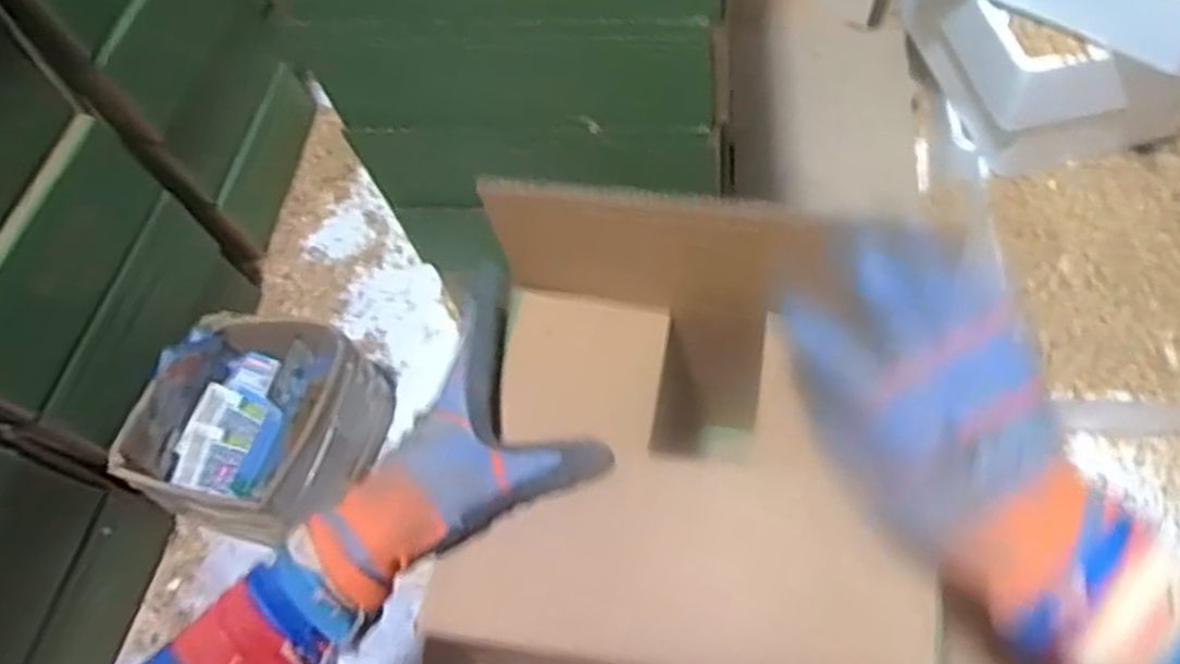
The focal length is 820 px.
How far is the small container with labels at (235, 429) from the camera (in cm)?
63.4
